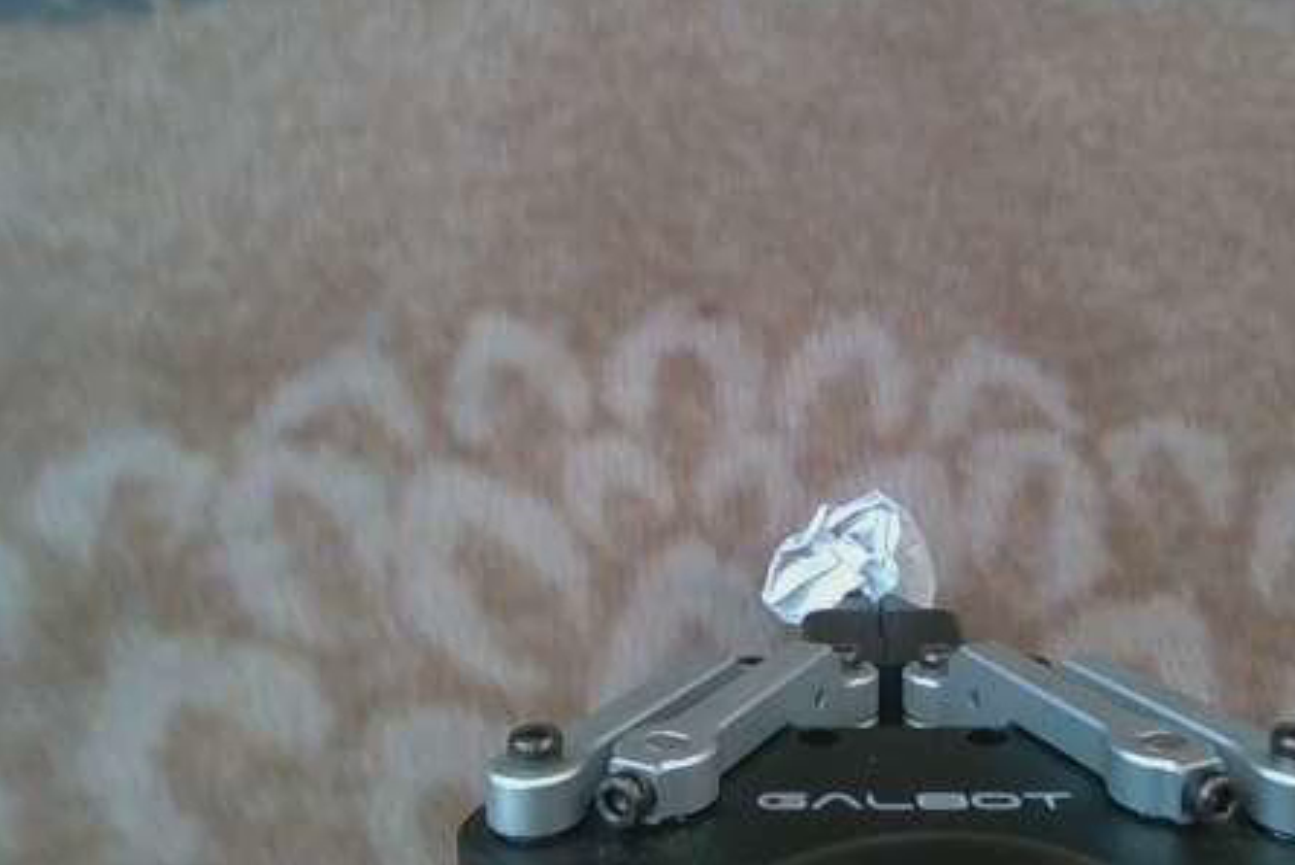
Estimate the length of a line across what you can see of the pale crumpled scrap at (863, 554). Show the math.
Physical span ≈ 3.3 cm
Edges: (768, 568), (927, 546)
Span in pixels = sqrt((927 - 768)^2 + (568 - 546)^2) = 161 px
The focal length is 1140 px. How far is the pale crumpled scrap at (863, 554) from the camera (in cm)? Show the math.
Depth = focal length * physical span / span in pixels = 1140 * 3.3 / 161 = 23.4 cm
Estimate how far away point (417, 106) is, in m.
0.385
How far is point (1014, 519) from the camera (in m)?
0.265
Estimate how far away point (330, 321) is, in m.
0.295
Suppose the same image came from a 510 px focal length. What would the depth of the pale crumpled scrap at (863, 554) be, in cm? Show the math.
Depth = focal length * physical span / span in pixels = 510 * 3.3 / 161 = 10.5 cm
